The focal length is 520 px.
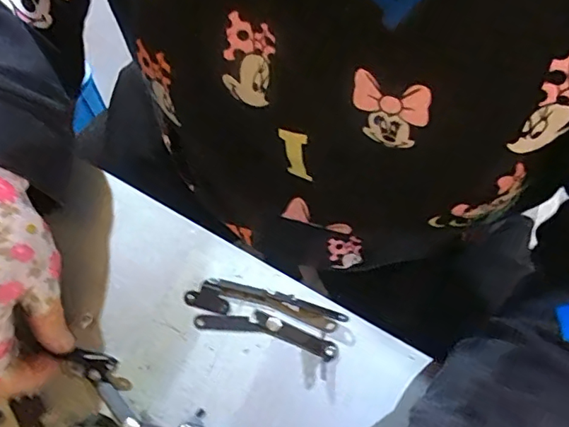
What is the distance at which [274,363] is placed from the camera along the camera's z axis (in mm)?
314

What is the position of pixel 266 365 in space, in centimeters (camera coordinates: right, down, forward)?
(-1.1, 9.2, 31.4)

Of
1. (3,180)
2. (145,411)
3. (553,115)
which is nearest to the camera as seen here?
(553,115)

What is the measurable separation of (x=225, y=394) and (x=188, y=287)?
68 millimetres

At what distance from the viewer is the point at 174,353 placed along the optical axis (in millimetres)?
314

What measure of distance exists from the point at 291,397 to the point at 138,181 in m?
0.27

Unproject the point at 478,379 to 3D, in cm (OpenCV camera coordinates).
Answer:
(9.6, 8.3, 26.6)

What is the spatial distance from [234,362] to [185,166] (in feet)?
0.73

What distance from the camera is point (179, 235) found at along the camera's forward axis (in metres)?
0.33

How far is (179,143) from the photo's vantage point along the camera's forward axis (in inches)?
18.76

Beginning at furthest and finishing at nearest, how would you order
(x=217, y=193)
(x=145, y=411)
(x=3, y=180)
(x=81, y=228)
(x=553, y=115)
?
(x=217, y=193), (x=81, y=228), (x=145, y=411), (x=3, y=180), (x=553, y=115)

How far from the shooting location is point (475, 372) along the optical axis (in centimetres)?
27.2

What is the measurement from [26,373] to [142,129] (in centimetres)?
28.6

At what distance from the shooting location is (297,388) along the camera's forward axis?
1.020 ft

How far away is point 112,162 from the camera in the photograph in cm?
49.4

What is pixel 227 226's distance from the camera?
47.5cm

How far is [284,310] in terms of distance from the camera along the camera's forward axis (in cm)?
32.2

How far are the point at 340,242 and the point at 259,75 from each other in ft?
0.67

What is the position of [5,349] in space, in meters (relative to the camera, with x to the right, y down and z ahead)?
(-0.139, 0.068, 0.251)

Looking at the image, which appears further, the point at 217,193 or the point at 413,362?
the point at 217,193

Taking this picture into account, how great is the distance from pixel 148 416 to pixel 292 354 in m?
0.09

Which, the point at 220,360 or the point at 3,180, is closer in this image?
the point at 3,180

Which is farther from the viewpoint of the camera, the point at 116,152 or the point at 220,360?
the point at 116,152
